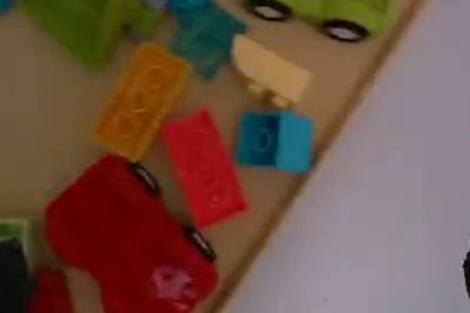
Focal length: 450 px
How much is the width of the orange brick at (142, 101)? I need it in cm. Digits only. 3.4
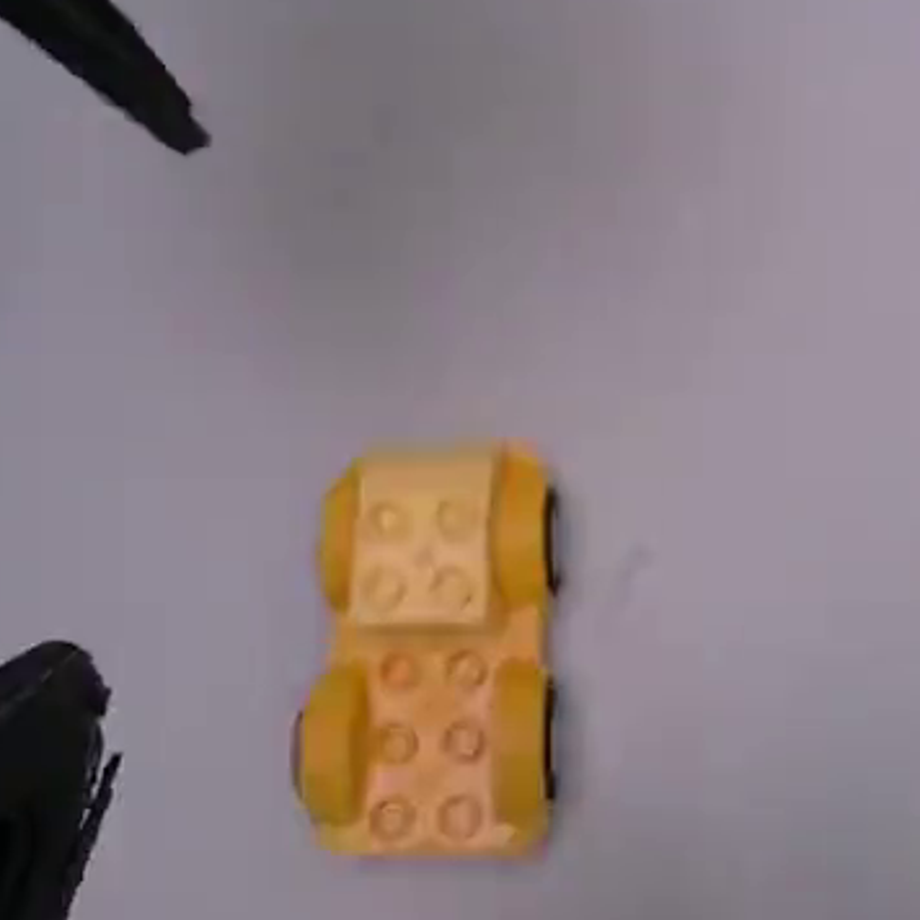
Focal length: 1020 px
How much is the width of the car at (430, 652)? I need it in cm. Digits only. 5.3
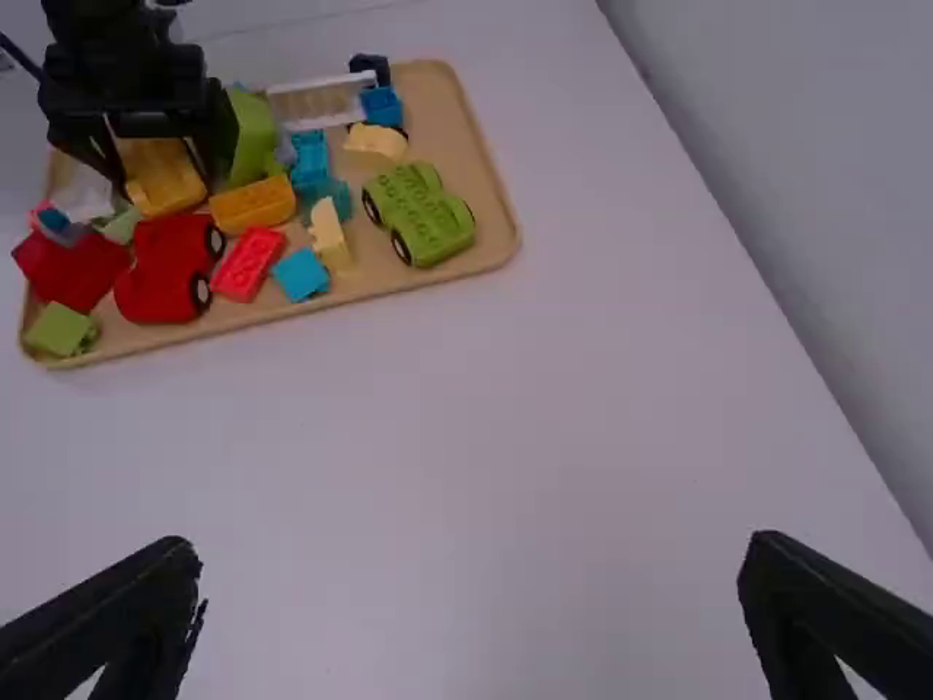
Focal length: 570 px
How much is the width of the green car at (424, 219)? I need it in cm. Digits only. 5.8
